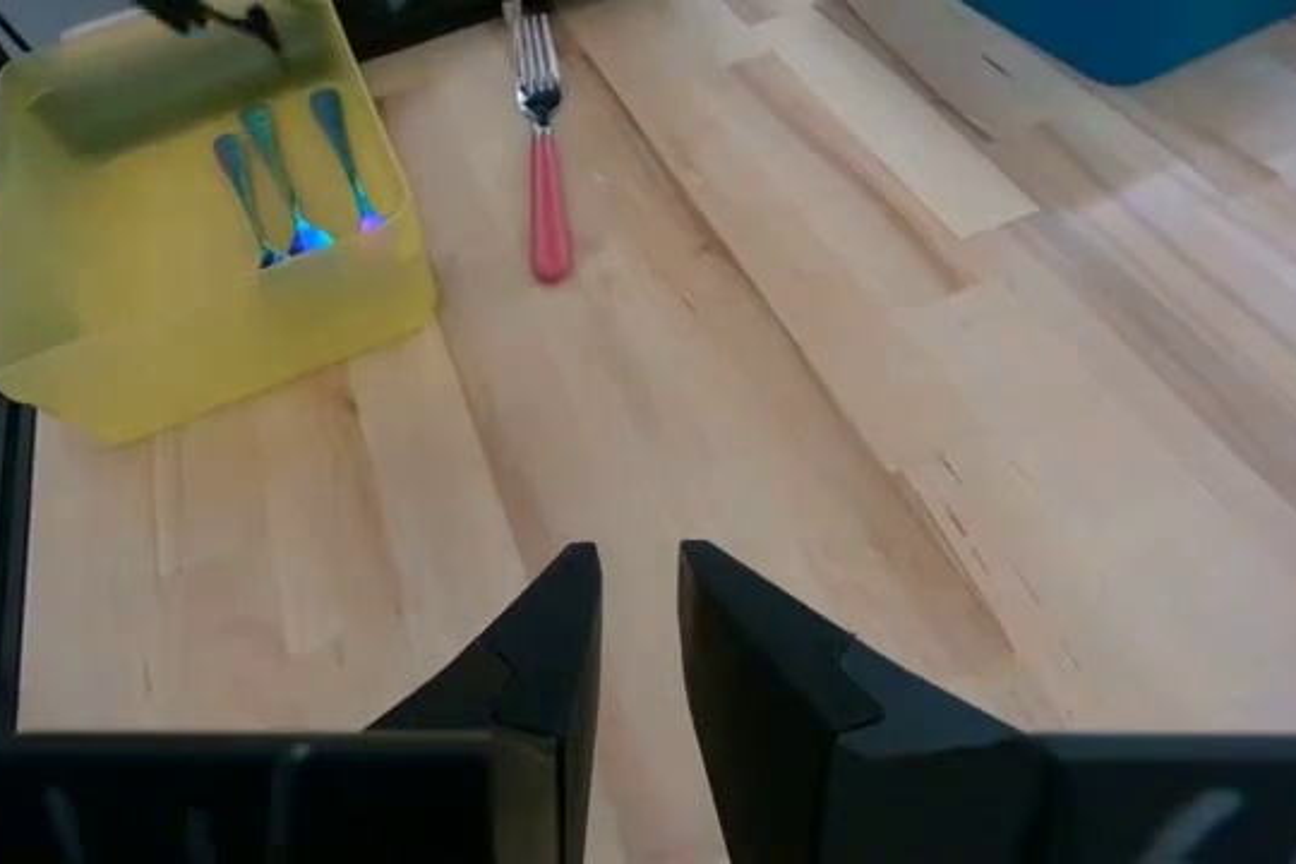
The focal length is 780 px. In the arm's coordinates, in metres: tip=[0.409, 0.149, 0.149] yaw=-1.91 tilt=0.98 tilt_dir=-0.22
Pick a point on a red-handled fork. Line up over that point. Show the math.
Red-handled fork: pixel (538, 80)
Going straight down, the gripper lands at: (695, 792)
Gap right in the picture ≈ -0.057 m
Gap up in the picture ≈ 0.384 m
Picture right, in the arm's axes = (cos(yaw), sin(yaw)) = (cos(-1.91), sin(-1.91)) = (-0.333, -0.943)
Picture up, in the arm's axes = (-sin(yaw), cos(yaw)) = (0.943, -0.333)
Move = gap right × picture right + gap up × picture up = -0.057 × (-0.333, -0.943) + 0.384 × (0.943, -0.333) = (0.381, -0.074) m
Target = tip + move = (0.409, 0.149) + (0.381, -0.074) = (0.790, 0.075) m
Length of the move = √(0.381² + (-0.074)²) = 0.388 m
Lined up before the move (within 0.02 m)? 0.388 ≥ 0.02, so no
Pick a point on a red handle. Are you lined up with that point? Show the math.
Red handle: pixel (548, 207)
Going straight down, the gripper lands at: (695, 792)
Gap right in the picture ≈ -0.049 m
Gap up in the picture ≈ 0.268 m
Picture right, in the arm's axes = (cos(yaw), sin(yaw)) = (cos(-1.91), sin(-1.91)) = (-0.333, -0.943)
Picture up, in the arm's axes = (-sin(yaw), cos(yaw)) = (0.943, -0.333)
Move = gap right × picture right + gap up × picture up = -0.049 × (-0.333, -0.943) + 0.268 × (0.943, -0.333) = (0.269, -0.043) m
Target = tip + move = (0.409, 0.149) + (0.269, -0.043) = (0.678, 0.106) m
Length of the move = √(0.269² + (-0.043)²) = 0.272 m
Lined up (within 0.02 m)? 0.272 ≥ 0.02, so no
